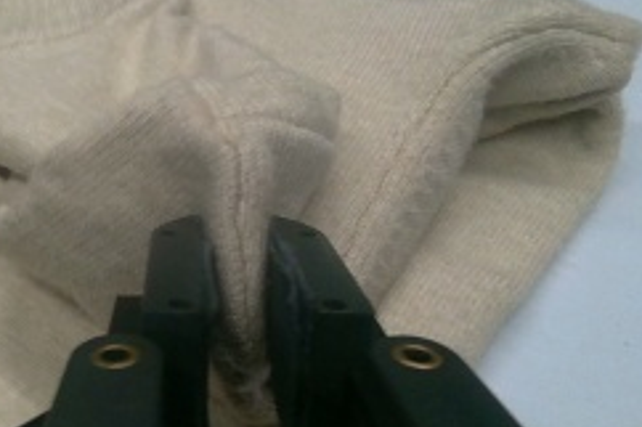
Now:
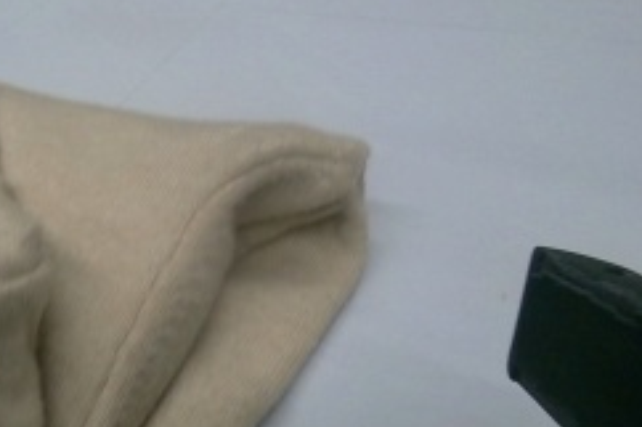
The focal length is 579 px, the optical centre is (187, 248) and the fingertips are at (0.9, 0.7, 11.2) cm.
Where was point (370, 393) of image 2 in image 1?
[631, 308]
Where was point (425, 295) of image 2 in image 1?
out of view
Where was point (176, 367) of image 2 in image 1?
[411, 250]
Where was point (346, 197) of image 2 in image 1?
[614, 86]
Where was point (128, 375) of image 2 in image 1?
[373, 247]
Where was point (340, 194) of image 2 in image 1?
[612, 81]
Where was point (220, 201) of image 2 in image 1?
[482, 68]
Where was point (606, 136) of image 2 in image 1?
out of view
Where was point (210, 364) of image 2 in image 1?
[445, 252]
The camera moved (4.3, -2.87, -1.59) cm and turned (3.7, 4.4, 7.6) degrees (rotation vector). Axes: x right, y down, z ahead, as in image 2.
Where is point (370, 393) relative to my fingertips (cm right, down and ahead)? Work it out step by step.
In image 1: (631, 308)
Lens distortion: small
Without the rotation = (631, 308) rotated by (-3.7, -4.4, -7.6) degrees = (573, 288)
Shift in x = 573 - 370 = 203 px
Pixels from centre = 573 - 187 = 386 px
Depth = (focal length * move right - pixels from centre * move ahead) / shift = (579 * 4.3 - 386 * (-1.59)) / 203 = (2489.7 - (-613.74)) / 203 = 3103.44 / 203 = 15.3 cm
Right of the camera = (x - centre x) * depth / focal length = (370 - 187) * 15.3 / 579 = 4.8 cm
Down from the camera = (y - centre y) * depth / focal length = (393 - 248) * 15.3 / 579 = 3.8 cm
Offset = (right, down, depth) - fingertips = (4.8, 3.8, 15.3) - (0.9, 0.7, 11.2) = (3.9, 3.1, 4.1) cm
Would the fingertips close on that exact spot? no
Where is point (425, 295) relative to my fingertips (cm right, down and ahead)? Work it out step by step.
In image 1: out of view, so can't triangulate
Depth by eye ≈ 17.1 cm
Right of the camera = (x - centre x) * depth / focal length = (425 - 187) * 17.1 / 579 = 7.0 cm
Down from the camera = (y - centre y) * depth / focal length = (295 - 248) * 17.1 / 579 = 1.4 cm
Offset = (right, down, depth) - fingertips = (7.0, 1.4, 17.1) - (0.9, 0.7, 11.2) = (6.1, 0.7, 5.9) cm
Would the fingertips close on that exact spot? no
